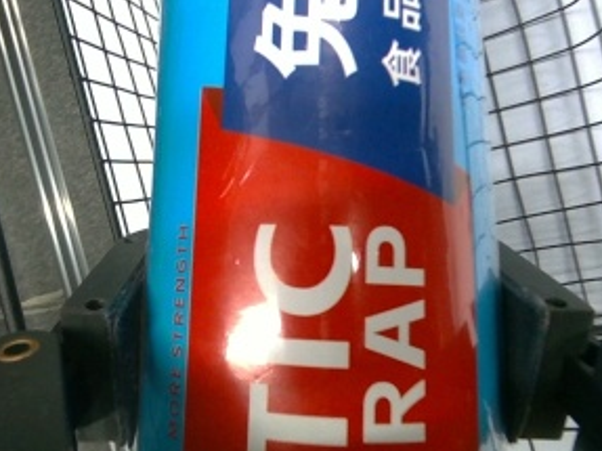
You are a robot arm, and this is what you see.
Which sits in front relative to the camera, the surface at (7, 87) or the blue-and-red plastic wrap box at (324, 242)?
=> The blue-and-red plastic wrap box at (324, 242)
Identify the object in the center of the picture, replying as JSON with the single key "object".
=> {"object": "blue and red package with white lettering"}
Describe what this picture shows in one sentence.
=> A blue and red package with white lettering is held between dark gripper fingers, with black wire mesh behind it.
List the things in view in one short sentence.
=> There is a blue and red package, a pair of dark gripper fingers, black wire mesh, and a gray surface with a shiny metal strip.
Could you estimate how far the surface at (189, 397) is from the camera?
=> 62 mm
